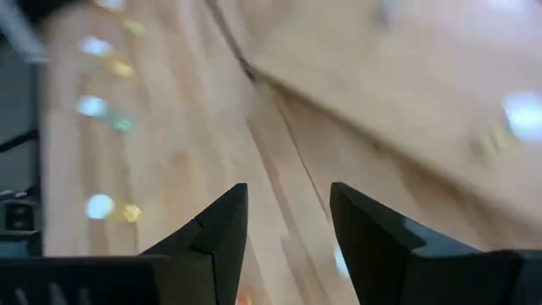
- the spot at column 400, row 63 distance from viewpoint: 11.0 in
- the spot at column 75, row 24 distance from viewpoint: 20.2 in
- depth of the spot at column 83, row 165: 15.4 in
- the spot at column 524, row 188 camera depth: 8.5 in
- farther target (the spot at column 487, row 273, the spot at column 299, row 201): The spot at column 299, row 201
